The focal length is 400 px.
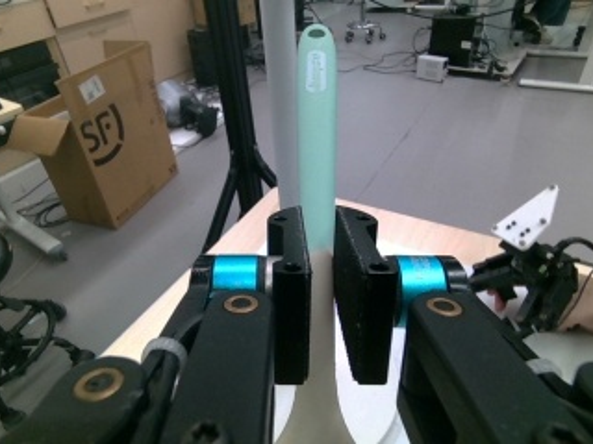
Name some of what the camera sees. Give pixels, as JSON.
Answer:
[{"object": "pole", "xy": [280, 91]}, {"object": "handle", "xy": [315, 130]}]

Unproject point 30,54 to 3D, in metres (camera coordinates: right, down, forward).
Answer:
(-1.478, -0.933, 2.158)

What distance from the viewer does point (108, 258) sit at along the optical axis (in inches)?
62.93

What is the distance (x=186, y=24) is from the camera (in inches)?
121.34

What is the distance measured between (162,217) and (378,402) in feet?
5.11

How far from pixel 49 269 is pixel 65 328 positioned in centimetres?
36.4

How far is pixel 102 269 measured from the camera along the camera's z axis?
5.073 ft

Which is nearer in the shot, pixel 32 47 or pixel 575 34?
pixel 32 47

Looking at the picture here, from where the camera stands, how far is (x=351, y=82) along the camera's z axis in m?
3.02

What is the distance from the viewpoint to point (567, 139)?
2.15 metres

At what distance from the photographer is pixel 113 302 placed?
4.597 ft

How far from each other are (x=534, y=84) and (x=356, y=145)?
144.2 cm

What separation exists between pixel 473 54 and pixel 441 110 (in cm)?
73.4

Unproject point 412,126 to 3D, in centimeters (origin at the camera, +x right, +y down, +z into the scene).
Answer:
(67.0, -55.5, 236.2)

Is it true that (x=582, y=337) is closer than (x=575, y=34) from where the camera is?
Yes

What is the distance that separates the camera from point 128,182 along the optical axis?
5.815 feet

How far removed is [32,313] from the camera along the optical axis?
1.22 metres

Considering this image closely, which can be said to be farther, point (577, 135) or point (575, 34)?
point (575, 34)
